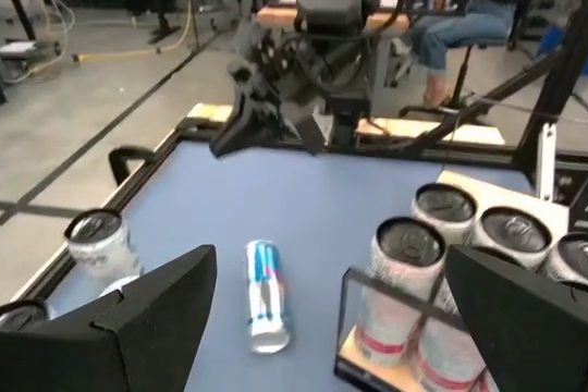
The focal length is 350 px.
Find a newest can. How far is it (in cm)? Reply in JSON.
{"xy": [442, 206], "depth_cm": 30.7}
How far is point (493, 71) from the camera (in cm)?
353.7
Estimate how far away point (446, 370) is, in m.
0.29
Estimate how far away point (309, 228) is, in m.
0.58
